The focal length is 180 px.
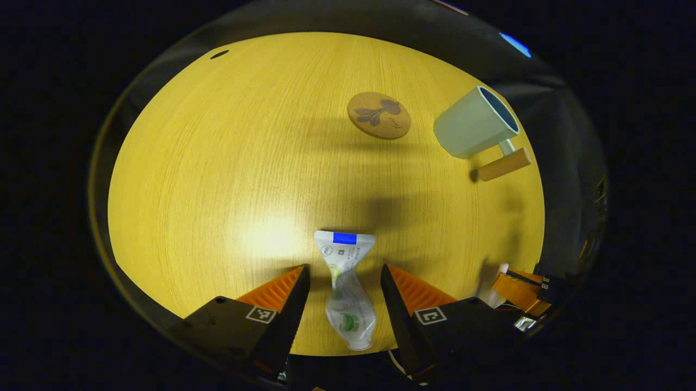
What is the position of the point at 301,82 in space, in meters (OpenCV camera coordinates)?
(-0.058, -0.166, 0.165)

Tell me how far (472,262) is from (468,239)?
1.56 inches

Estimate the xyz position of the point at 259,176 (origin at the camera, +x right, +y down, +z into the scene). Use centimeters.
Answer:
(-8.2, -2.4, 14.4)

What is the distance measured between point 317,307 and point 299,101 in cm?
24.7

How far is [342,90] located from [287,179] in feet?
0.468

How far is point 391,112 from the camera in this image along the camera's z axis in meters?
0.180

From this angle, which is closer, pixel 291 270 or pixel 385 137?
pixel 291 270

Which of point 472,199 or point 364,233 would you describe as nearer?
point 364,233

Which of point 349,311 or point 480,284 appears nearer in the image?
point 349,311

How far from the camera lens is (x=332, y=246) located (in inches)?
5.19

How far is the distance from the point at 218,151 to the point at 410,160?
0.674 feet

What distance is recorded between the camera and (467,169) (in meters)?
0.191

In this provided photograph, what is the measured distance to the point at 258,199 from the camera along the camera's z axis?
142 mm

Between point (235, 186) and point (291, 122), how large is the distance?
0.299 feet

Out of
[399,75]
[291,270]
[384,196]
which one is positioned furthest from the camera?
[399,75]

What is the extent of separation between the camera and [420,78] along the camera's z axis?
214mm

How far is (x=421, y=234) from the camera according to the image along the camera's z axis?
6.44 inches

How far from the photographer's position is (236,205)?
0.447 ft

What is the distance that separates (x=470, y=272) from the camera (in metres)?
0.169

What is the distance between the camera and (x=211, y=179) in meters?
0.132

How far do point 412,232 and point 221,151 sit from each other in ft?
0.709

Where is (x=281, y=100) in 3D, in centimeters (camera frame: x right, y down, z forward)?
(-7.5, -12.7, 15.7)

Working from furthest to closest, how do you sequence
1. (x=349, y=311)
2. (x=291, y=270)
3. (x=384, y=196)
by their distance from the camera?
(x=384, y=196) > (x=291, y=270) > (x=349, y=311)
